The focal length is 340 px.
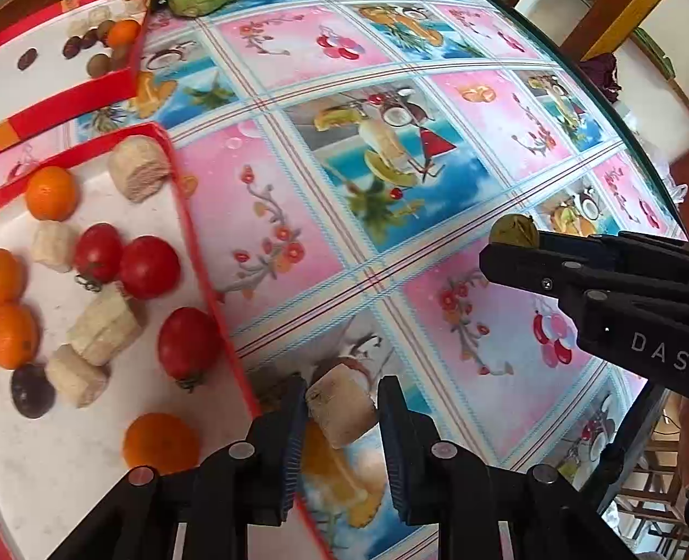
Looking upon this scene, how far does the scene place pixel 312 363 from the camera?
6.74 inches

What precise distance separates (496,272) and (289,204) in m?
0.122

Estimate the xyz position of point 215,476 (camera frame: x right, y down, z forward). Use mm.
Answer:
(-30, 45, 64)

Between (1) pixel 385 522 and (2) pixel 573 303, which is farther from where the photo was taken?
(1) pixel 385 522

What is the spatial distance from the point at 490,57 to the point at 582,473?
0.431 m

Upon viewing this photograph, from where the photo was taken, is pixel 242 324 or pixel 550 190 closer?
pixel 242 324

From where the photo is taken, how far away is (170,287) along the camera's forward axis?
0.152m

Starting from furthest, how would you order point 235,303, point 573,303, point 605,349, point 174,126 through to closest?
1. point 174,126
2. point 235,303
3. point 573,303
4. point 605,349

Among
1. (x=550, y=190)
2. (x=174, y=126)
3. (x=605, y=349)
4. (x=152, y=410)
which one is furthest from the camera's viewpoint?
(x=550, y=190)

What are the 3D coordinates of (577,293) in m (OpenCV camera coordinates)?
(0.081, 0.003, 0.097)

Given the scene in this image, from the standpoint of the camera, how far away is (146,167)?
15.2cm

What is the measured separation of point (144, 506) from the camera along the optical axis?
5.1 cm

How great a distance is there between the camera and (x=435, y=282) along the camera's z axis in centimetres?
20.0

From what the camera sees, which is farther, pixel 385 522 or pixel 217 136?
pixel 217 136

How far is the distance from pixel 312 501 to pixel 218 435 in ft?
0.196

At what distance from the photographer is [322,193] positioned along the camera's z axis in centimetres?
20.4

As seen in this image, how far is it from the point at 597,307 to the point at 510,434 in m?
0.136

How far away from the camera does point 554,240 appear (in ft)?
0.476

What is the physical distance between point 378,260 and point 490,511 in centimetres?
15.6

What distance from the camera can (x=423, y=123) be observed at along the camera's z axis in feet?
0.794

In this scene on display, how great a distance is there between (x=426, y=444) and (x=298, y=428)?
0.128 ft

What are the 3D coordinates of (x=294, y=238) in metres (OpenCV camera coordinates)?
(-0.029, -0.024, 0.191)

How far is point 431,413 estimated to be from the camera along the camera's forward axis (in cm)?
17.4
